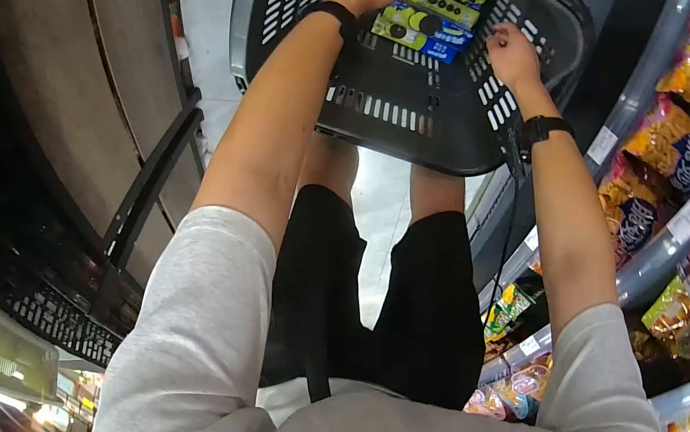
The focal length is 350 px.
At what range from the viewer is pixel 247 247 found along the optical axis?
217 mm

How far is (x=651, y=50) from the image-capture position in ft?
1.262

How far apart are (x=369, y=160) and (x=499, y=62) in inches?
37.40

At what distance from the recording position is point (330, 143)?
0.715 m

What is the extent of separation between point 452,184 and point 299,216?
11.88 inches

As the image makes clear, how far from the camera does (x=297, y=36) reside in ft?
0.972

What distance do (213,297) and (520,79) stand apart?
441 millimetres

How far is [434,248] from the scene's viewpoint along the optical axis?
583 millimetres

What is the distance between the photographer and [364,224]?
5.054 ft

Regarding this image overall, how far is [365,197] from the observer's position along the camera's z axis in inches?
57.10

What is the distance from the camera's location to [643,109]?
44.5 cm

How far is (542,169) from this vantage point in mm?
350

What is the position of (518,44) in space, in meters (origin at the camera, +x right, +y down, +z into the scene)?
(0.252, -0.252, 0.417)

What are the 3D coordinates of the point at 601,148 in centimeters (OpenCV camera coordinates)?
(53.8, -13.3, 57.0)

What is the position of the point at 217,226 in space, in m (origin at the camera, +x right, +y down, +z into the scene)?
(-0.083, 0.008, 0.215)
